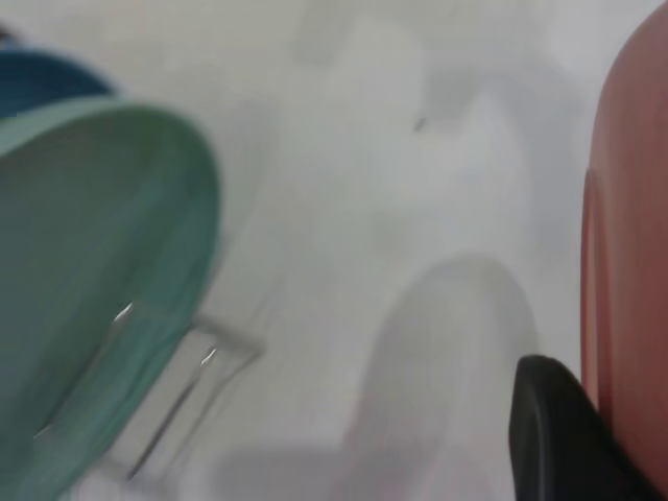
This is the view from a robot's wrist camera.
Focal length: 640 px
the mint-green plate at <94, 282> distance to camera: 27.2 centimetres
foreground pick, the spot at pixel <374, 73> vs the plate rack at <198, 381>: The plate rack at <198, 381>
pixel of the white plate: Not in the image
